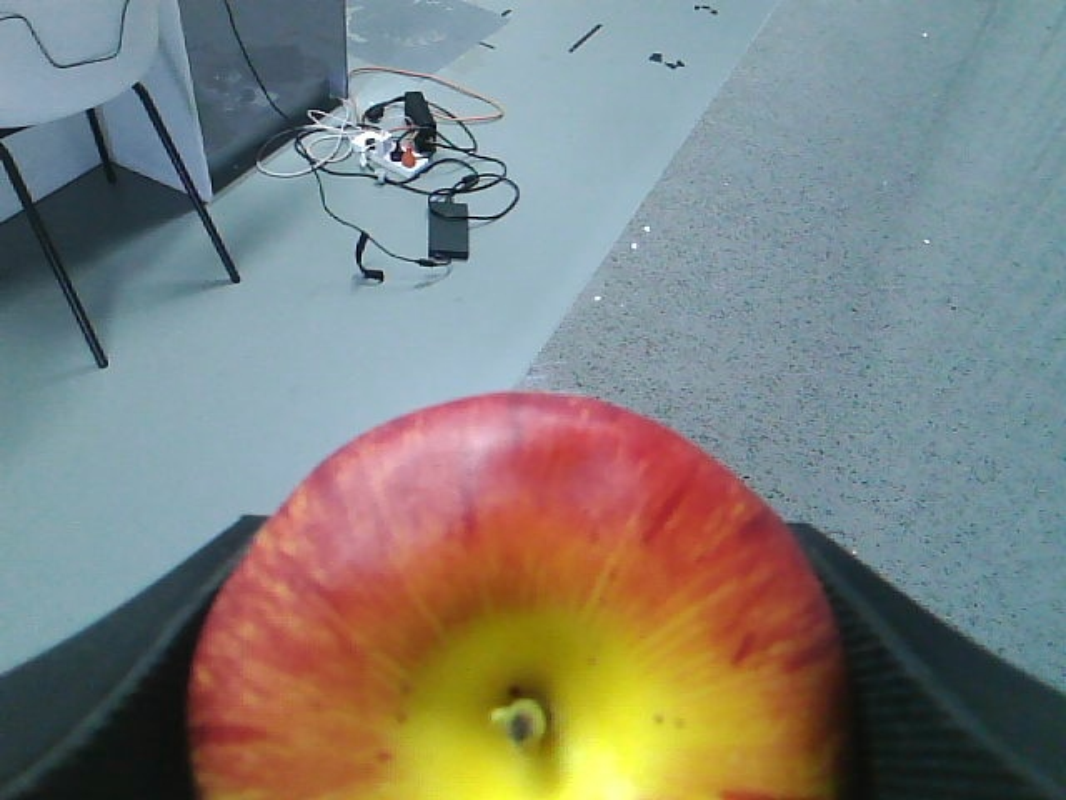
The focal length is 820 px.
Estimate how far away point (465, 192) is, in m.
2.250
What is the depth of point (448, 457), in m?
0.092
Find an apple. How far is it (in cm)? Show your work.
Position in the image: (520, 595)
Edges: (219, 595), (823, 595)
Size in the image = 823 − 219 = 604 px
True size ≈ 6.7 cm
Depth = focal length × true size ÷ size in the image = 820 × 6.7 ÷ 604 = 9.1 cm
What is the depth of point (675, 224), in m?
0.793
